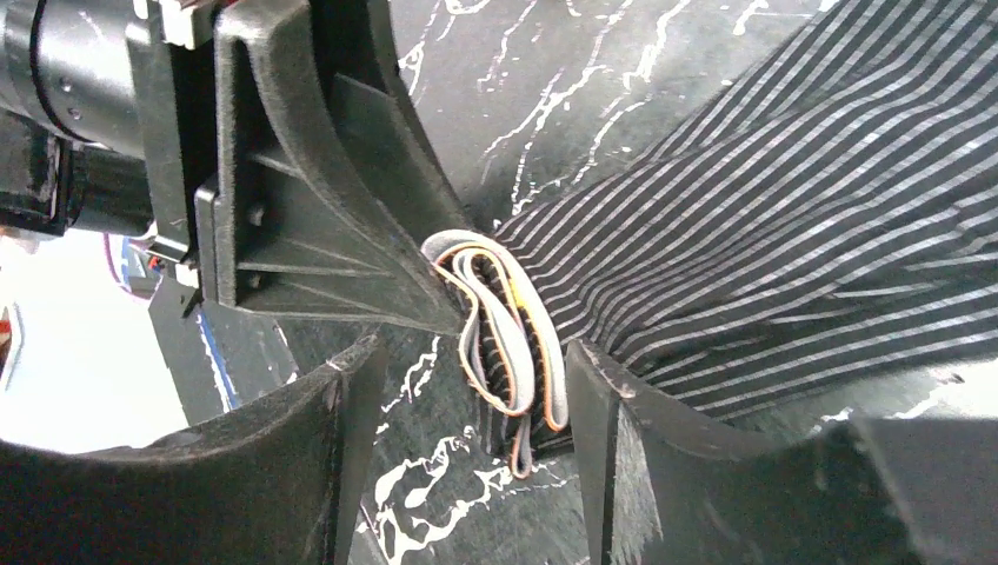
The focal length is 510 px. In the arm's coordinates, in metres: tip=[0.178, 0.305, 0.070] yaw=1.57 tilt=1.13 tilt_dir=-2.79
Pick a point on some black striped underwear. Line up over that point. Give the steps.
Black striped underwear: at (771, 265)
Spot straight below the gripper: (517, 349)
Offset right in the image ~ 0.073 m
Offset up in the image ~ 0.024 m
Image right, in the arm's axes = (cos(yaw), sin(yaw)) = (cos(1.57), sin(1.57)) = (0.001, 1.000)
Image up, in the arm's axes = (-sin(yaw), cos(yaw)) = (-1.000, 0.001)
Move = offset right * image right + offset up * image up = 0.073 * (0.001, 1.000) + 0.024 * (-1.000, 0.001) = (-0.024, 0.073) m
Target = tip + move = (0.178, 0.305) + (-0.024, 0.073) = (0.154, 0.378) m
Length of the move = sqrt((-0.024)**2 + 0.073**2) = 0.077 m
Lined up before the move (within 0.02 m)? 0.077 >= 0.02, so no
